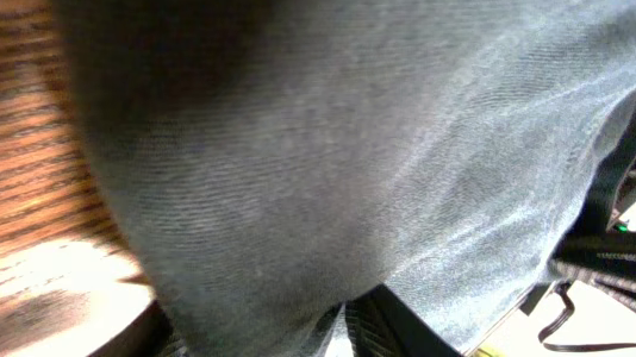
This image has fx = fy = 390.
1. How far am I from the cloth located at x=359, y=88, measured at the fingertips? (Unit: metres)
Approximately 0.052 m.
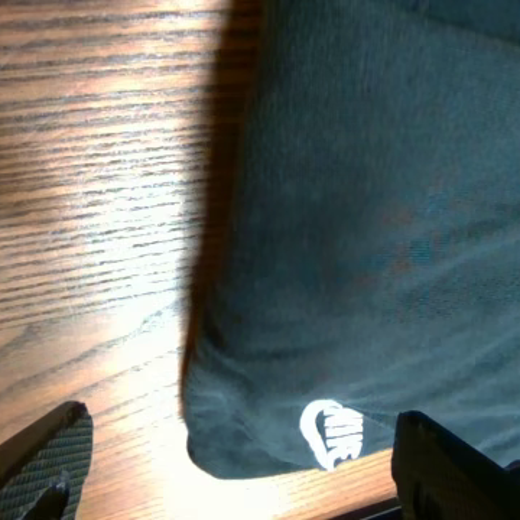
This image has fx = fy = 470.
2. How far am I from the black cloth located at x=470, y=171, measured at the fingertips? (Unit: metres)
Approximately 0.085 m.
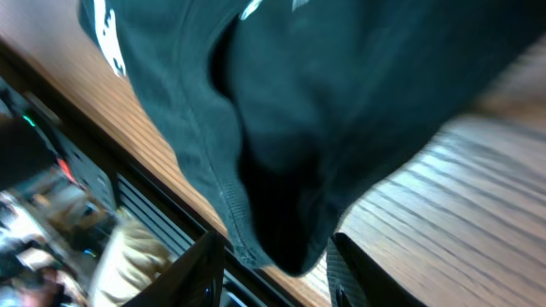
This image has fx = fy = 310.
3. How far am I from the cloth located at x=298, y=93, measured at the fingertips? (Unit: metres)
Approximately 0.049 m.
